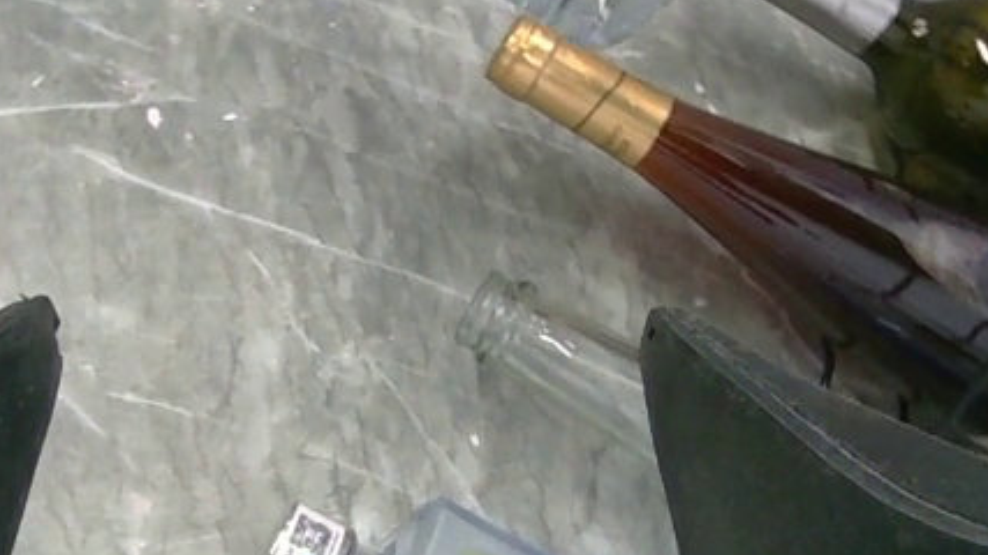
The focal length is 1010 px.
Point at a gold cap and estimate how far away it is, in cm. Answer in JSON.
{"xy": [544, 70], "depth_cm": 35.0}
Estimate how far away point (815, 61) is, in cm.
44.2
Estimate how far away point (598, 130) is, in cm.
35.4
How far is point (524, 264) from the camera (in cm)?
39.3
